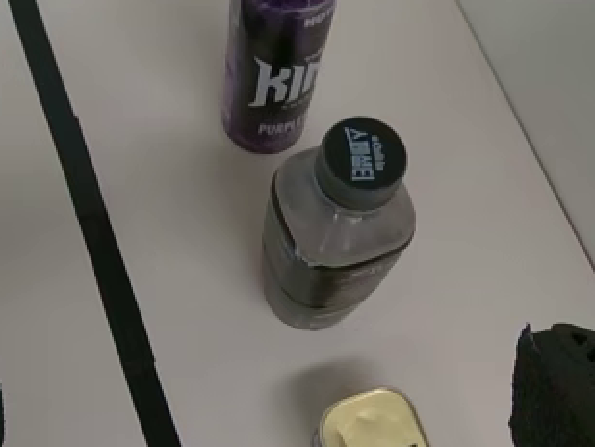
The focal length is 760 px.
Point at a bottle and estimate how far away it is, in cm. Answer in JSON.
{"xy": [337, 228], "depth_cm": 35.7}
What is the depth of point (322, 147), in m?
0.335
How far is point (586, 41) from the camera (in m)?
0.469
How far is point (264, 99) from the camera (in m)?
0.456
